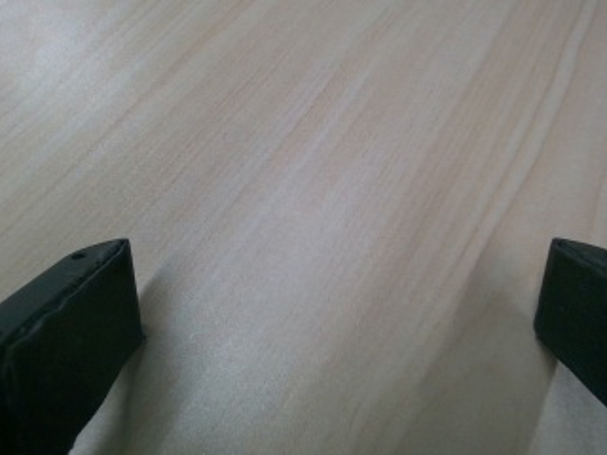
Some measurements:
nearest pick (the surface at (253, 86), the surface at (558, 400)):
the surface at (558, 400)
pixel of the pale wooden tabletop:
(293, 143)
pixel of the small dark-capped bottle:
not in view
